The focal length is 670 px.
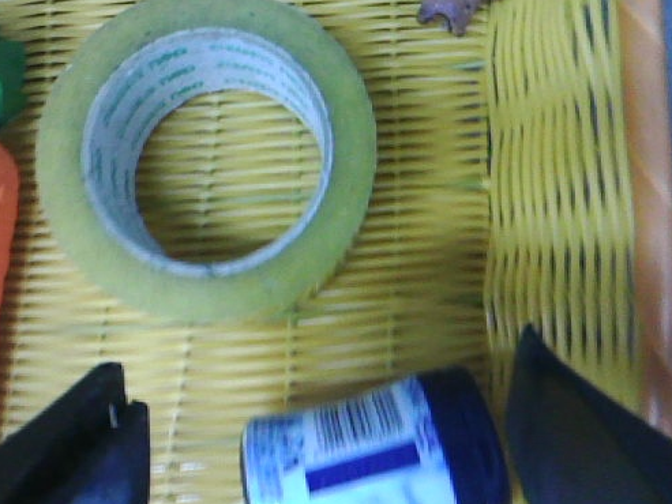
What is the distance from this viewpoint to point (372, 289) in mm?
259

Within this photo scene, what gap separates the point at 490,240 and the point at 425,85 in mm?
67

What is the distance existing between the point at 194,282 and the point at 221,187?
68 millimetres

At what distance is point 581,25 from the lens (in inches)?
8.56

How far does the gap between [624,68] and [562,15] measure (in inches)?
1.27

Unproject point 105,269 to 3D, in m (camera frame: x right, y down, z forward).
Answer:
(-0.073, 0.005, 0.210)

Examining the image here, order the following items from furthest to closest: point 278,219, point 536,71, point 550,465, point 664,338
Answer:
point 278,219 > point 536,71 > point 664,338 > point 550,465

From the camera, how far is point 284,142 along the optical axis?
0.882ft

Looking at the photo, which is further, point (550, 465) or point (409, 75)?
point (409, 75)

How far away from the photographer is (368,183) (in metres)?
0.215

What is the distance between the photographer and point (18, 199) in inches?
10.48

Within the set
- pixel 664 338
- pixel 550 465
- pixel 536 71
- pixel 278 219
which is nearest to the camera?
pixel 550 465

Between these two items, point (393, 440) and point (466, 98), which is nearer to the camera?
point (393, 440)

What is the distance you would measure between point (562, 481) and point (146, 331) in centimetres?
19.4

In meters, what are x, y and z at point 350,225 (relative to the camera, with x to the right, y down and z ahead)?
(0.005, -0.008, 0.214)

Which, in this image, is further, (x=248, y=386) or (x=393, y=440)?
(x=248, y=386)

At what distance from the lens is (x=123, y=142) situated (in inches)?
9.52

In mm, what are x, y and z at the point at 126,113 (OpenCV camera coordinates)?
(-75, -50, 236)

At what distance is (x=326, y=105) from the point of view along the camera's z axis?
0.719 ft

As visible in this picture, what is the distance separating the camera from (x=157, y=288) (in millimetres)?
209

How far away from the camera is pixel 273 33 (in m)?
0.223

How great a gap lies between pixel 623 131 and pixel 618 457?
0.486 ft

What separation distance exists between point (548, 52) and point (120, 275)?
0.533 feet
